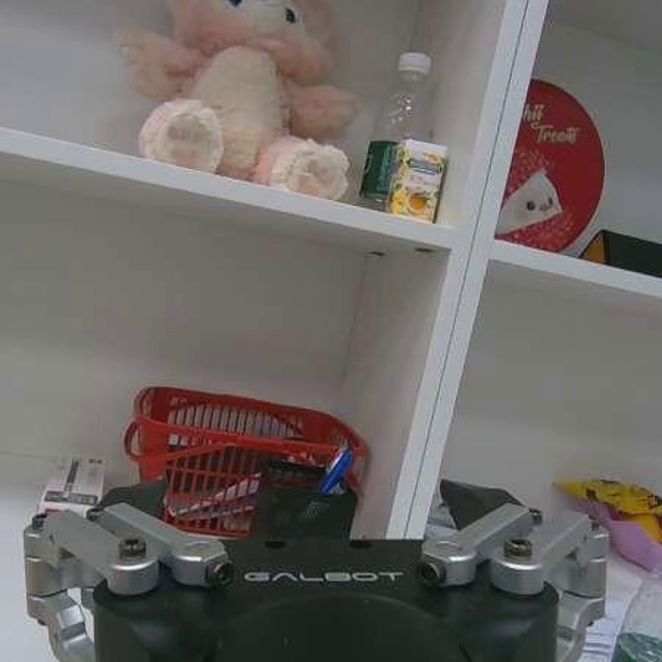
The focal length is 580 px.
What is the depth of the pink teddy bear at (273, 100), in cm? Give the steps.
True size ≈ 20.3 cm
Opposite edges: (164, 100), (356, 100)
Size in pixels = 356 - 164 = 192 px
Distance from the camera = focal length × true size / size in pixels = 580 × 20.3 / 192 = 61.3 cm
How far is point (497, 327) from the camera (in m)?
0.792
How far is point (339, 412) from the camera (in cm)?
75.6
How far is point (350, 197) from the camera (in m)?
0.663
